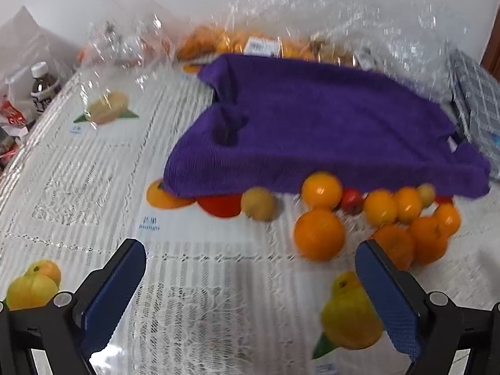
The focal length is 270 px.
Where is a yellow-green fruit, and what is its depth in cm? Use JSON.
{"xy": [258, 203], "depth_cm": 20.8}
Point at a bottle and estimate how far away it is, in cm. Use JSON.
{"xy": [44, 85], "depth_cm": 34.3}
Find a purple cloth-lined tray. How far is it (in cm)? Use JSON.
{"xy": [318, 129], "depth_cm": 30.6}
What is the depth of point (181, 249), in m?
0.19
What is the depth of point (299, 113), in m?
0.32
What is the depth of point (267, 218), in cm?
21.2
